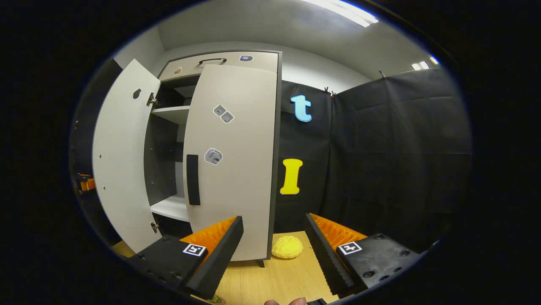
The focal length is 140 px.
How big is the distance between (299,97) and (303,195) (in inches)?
36.52

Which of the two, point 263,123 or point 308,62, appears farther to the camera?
point 308,62

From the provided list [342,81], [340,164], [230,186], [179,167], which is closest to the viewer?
[230,186]

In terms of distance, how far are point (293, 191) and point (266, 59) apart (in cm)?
98.9

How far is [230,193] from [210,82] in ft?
1.284

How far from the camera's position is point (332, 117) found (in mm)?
1098

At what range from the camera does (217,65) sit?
0.341m

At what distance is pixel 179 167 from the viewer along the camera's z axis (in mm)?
612

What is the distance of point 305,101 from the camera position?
1.055 meters

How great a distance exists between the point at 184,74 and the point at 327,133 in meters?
1.129

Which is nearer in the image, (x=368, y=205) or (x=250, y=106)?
(x=250, y=106)

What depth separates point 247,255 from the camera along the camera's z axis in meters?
0.368

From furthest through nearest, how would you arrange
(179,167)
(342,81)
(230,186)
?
(342,81), (179,167), (230,186)

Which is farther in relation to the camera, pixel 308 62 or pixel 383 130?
pixel 308 62

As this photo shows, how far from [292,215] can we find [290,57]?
176.6 centimetres

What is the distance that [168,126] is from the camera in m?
0.490

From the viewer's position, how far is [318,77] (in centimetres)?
114.0

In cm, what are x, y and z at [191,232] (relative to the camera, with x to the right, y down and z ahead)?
(-41.5, 45.3, 50.2)

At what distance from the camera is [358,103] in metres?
0.821

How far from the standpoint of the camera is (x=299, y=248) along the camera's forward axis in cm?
52.9

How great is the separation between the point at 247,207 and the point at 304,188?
766 mm

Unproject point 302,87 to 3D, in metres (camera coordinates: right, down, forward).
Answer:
(0.287, -0.714, 1.073)

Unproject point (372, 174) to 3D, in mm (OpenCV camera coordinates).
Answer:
(660, 140, 697)
